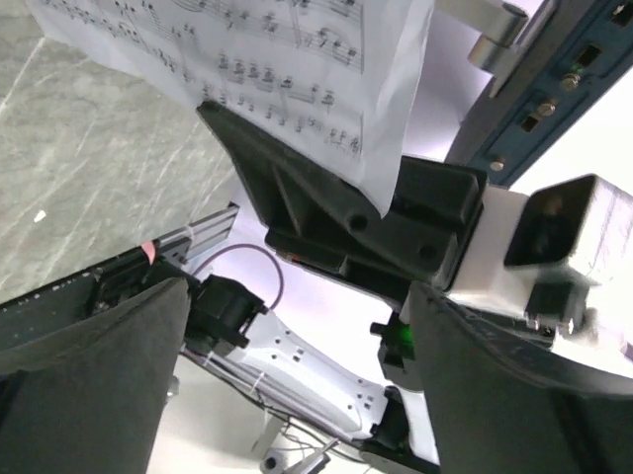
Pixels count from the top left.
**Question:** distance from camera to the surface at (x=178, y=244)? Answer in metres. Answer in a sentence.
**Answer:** The surface at (x=178, y=244) has a depth from the camera of 0.580 metres.

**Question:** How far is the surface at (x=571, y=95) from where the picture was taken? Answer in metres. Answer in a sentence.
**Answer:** From where the picture was taken, the surface at (x=571, y=95) is about 0.297 metres away.

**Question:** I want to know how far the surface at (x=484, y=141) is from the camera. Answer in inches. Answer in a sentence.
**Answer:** The surface at (x=484, y=141) appears at a camera distance of 14.4 inches.

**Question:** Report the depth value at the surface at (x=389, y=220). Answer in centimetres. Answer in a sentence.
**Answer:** The surface at (x=389, y=220) lies at roughly 18.7 centimetres from the camera.

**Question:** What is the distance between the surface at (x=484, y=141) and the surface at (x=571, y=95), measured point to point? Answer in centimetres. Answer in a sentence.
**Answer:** As the crow flies, the surface at (x=484, y=141) to the surface at (x=571, y=95) is 7.9 centimetres.

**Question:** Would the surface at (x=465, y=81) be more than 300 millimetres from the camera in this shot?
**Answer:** yes

